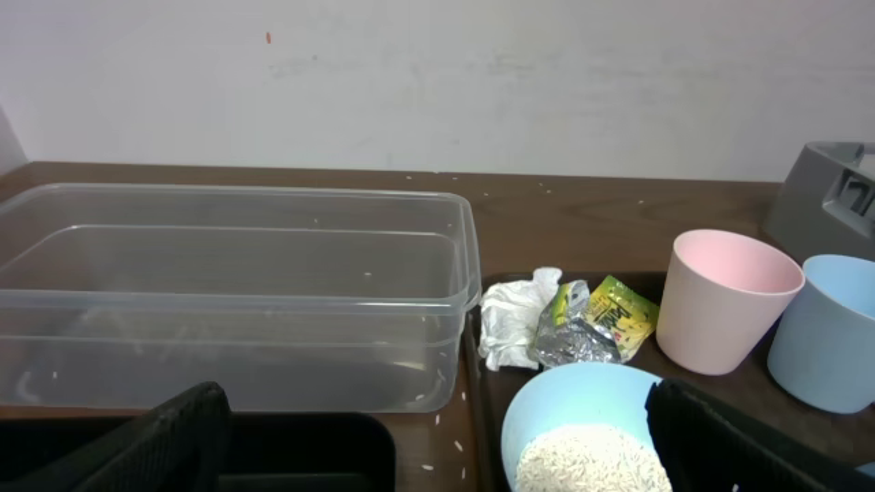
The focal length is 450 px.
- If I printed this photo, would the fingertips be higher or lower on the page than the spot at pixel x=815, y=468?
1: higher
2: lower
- 1
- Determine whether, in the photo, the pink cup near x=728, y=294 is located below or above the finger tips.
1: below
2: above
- 2
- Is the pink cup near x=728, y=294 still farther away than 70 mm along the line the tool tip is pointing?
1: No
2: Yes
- 2
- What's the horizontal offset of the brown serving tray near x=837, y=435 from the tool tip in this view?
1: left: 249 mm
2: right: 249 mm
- 2
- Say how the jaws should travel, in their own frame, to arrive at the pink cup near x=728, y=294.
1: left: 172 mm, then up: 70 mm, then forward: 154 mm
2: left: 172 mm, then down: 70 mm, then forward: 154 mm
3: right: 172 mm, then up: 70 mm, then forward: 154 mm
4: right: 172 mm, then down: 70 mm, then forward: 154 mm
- 4
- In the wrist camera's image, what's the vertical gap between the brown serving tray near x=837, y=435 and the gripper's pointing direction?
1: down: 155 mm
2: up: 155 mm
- 1
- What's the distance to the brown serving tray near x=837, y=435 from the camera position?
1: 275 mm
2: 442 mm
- 1
